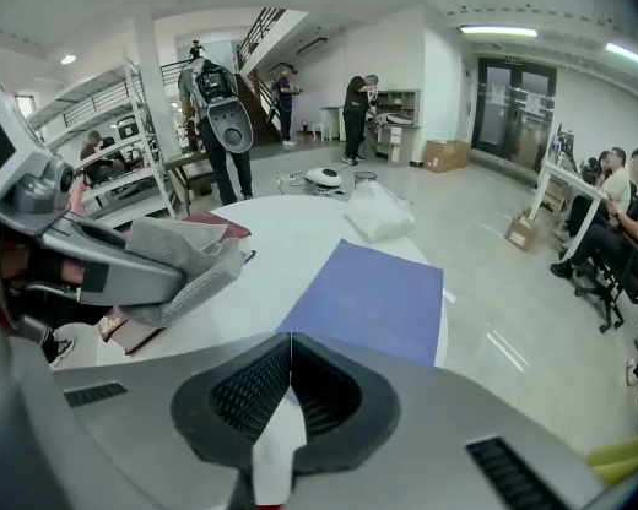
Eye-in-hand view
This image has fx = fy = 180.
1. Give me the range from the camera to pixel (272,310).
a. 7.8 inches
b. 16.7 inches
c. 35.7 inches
a
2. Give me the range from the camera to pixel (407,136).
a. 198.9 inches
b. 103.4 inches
b
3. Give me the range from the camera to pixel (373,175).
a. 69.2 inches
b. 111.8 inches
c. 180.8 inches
a
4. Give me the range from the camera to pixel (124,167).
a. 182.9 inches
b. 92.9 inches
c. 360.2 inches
b
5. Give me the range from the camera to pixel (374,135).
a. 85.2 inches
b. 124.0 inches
b
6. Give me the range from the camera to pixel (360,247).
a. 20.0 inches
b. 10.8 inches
b
